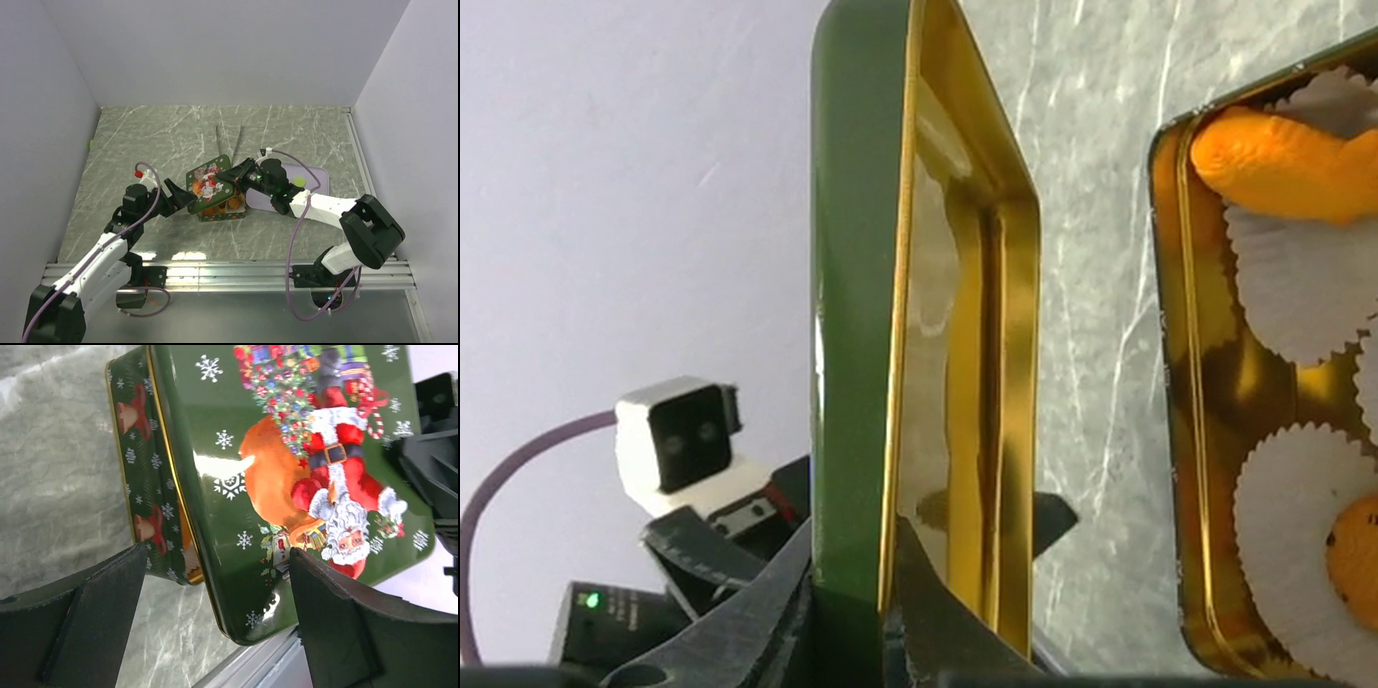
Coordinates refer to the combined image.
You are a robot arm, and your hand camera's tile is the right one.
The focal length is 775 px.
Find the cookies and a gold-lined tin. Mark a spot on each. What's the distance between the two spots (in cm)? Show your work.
Cookies: at (1304, 164), depth ≈ 19.9 cm
Gold-lined tin: at (1182, 366), depth ≈ 24.1 cm
Gap across the image ≈ 5.2 cm
Depth gap = 24.1 - 19.9 = 4.2 cm
Total distance = sqrt(gap across the image^2 + depth gap^2) = sqrt(5.2^2 + 4.2^2) = 6.7 cm
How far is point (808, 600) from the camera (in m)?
0.105
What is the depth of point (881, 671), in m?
0.100
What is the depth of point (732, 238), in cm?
66.1
